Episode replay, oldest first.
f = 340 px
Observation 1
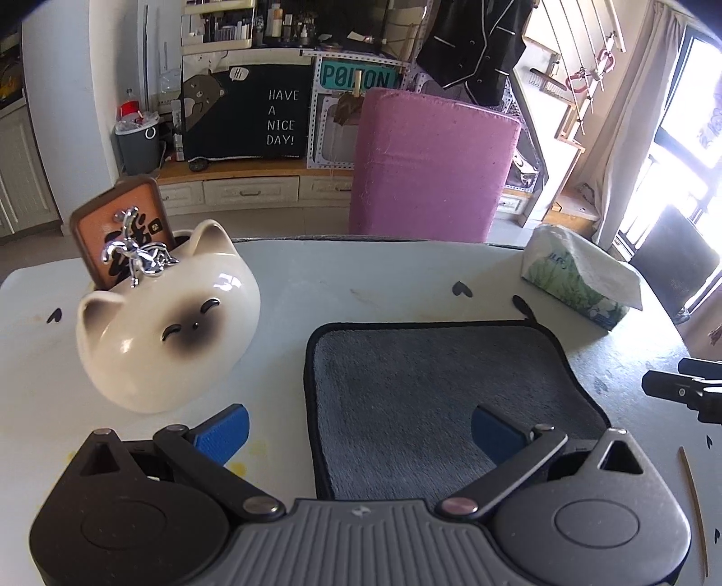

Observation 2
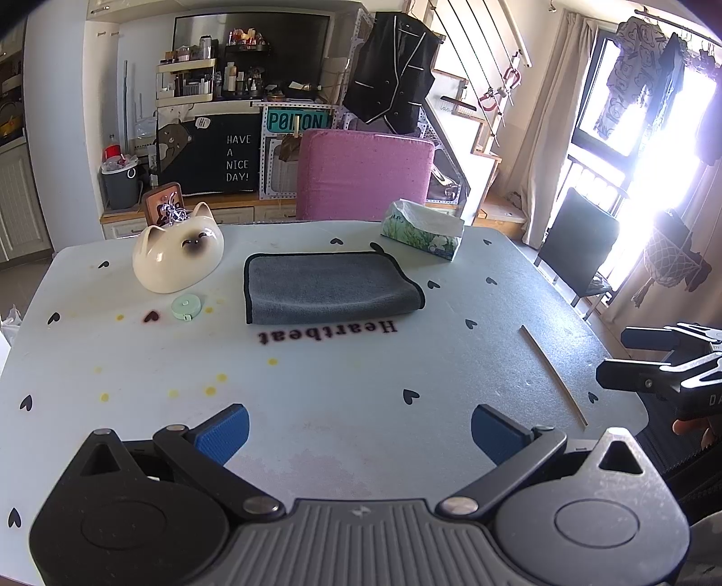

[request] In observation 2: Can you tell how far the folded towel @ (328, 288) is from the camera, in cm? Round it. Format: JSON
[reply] {"result_cm": 58}
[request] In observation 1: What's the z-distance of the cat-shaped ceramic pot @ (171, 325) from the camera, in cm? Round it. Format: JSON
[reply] {"result_cm": 21}
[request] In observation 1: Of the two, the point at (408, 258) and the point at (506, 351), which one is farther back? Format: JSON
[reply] {"result": "point at (408, 258)"}
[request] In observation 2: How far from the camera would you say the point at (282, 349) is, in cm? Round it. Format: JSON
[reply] {"result_cm": 48}
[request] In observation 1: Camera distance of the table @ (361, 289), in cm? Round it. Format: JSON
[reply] {"result_cm": 38}
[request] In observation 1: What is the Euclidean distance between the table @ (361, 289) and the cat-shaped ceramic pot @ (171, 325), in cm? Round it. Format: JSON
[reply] {"result_cm": 22}
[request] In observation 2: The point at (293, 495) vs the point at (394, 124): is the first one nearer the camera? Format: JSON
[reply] {"result": true}
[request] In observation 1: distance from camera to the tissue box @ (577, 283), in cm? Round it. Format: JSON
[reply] {"result_cm": 38}
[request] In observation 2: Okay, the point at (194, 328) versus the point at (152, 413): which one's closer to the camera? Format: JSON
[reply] {"result": "point at (152, 413)"}
